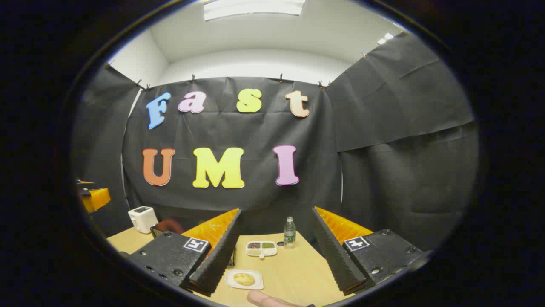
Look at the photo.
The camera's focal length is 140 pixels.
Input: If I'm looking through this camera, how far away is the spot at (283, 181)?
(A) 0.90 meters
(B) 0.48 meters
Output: A
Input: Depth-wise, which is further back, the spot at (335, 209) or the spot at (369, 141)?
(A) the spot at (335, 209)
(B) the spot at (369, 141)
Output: A
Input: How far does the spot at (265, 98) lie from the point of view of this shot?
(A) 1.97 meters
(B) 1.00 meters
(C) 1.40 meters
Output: B
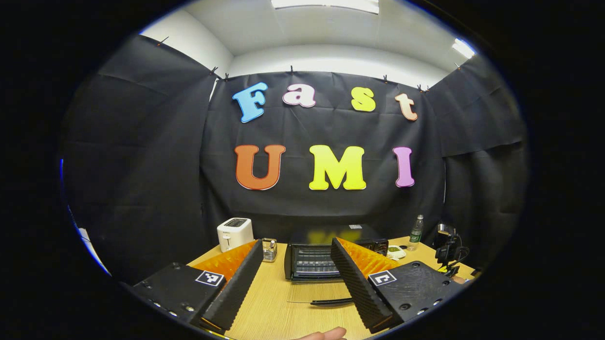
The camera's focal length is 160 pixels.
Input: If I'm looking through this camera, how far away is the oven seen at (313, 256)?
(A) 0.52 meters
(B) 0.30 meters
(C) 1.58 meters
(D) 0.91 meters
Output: A
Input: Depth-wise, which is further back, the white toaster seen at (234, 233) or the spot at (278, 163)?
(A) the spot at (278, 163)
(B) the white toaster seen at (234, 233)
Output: A
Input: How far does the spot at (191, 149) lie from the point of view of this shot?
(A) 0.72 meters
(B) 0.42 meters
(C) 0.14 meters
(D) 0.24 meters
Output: A
